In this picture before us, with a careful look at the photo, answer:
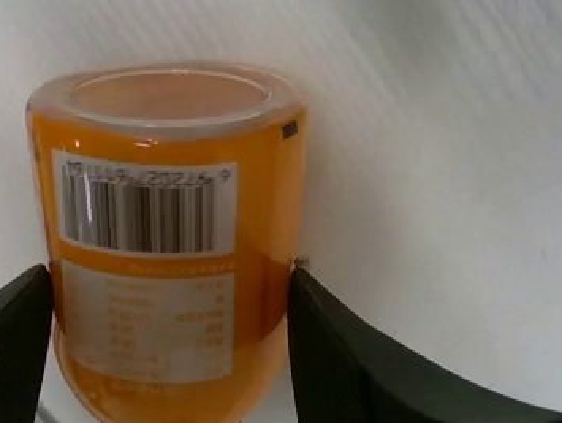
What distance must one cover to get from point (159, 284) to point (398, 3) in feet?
0.296

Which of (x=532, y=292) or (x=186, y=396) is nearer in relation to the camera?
(x=186, y=396)

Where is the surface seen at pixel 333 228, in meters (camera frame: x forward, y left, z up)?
(0.180, -0.014, -0.005)

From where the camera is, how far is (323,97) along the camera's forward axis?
16.7 cm

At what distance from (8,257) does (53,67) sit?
0.223 ft

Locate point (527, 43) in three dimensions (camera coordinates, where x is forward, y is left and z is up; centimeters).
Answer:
(15.7, -5.8, 4.0)

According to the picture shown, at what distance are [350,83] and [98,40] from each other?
70mm

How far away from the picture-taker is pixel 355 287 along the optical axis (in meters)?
0.186

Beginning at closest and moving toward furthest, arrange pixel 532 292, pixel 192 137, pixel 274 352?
pixel 192 137 < pixel 274 352 < pixel 532 292

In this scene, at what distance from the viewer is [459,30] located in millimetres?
157

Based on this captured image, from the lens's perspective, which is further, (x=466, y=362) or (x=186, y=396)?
(x=466, y=362)

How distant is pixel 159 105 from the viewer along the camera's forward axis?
0.134 m

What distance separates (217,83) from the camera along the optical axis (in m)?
0.152

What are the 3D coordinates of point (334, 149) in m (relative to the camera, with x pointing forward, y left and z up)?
(0.171, -0.014, 0.017)

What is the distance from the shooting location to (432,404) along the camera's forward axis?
0.076 m

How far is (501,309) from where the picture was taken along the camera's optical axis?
182 millimetres

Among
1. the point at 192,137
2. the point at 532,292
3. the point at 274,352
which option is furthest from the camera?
the point at 532,292

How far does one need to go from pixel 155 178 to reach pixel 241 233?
2.2cm

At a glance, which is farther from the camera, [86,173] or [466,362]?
[466,362]

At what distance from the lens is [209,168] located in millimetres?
118

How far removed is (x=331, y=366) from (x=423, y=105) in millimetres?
86

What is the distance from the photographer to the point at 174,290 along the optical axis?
12.5cm

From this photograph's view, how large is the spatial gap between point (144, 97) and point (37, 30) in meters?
0.055
